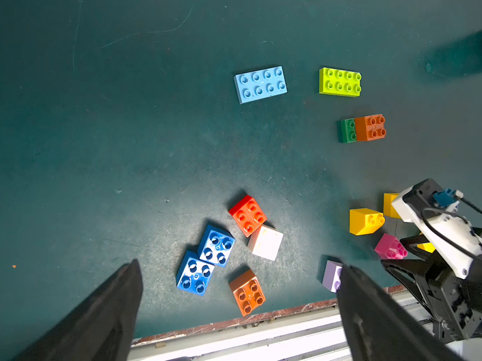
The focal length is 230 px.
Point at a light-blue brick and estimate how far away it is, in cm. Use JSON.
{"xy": [260, 84], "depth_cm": 27.7}
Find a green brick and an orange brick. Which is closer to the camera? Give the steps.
Green brick: at (347, 125), depth ≈ 31.7 cm
Orange brick: at (245, 286), depth ≈ 26.7 cm
Compare the depths: 26.7 < 31.7
Closer to the camera: orange brick
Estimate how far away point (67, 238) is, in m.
0.222
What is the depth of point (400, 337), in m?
0.060
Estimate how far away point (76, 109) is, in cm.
22.4
